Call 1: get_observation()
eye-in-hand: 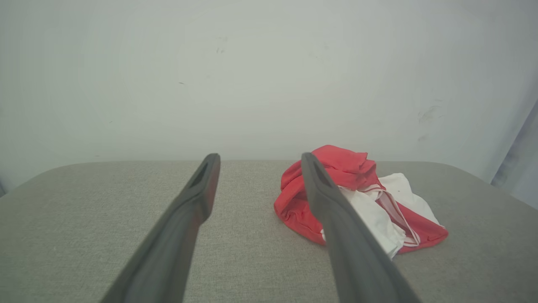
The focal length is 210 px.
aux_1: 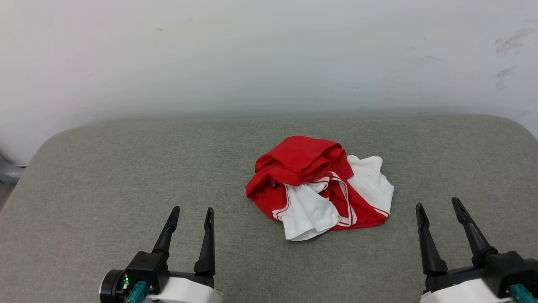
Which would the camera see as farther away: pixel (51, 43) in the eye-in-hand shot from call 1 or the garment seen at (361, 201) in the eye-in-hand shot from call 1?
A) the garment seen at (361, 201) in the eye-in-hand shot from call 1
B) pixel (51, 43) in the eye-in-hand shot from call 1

B

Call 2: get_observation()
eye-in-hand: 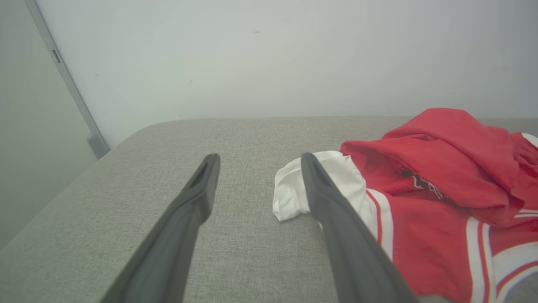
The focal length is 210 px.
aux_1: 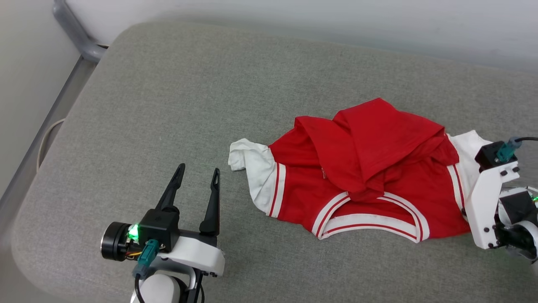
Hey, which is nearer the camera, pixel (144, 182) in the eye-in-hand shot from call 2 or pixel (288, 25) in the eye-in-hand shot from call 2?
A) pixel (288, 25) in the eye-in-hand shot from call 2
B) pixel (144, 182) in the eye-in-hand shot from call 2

B

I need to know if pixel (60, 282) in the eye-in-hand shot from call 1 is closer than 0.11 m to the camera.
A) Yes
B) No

B

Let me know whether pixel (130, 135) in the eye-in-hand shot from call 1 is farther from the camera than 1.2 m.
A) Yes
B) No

B

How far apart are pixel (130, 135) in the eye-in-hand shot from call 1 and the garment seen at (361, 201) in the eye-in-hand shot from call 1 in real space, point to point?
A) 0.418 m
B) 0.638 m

B

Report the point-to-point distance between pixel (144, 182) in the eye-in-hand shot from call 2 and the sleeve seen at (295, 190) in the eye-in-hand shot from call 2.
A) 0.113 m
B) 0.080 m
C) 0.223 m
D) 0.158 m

C

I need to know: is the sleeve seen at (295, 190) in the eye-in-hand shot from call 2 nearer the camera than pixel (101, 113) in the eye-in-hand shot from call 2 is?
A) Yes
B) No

A

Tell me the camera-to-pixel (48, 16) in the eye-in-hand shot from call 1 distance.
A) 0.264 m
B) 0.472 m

B

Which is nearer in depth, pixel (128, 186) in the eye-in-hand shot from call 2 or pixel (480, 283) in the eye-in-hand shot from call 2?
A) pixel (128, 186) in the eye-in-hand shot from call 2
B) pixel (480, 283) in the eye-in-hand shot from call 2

B

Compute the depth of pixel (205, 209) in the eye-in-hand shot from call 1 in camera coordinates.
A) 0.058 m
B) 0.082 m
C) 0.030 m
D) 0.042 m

B

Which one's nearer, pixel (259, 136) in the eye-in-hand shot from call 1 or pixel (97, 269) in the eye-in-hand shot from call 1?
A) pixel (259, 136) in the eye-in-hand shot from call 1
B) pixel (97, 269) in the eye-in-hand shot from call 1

B

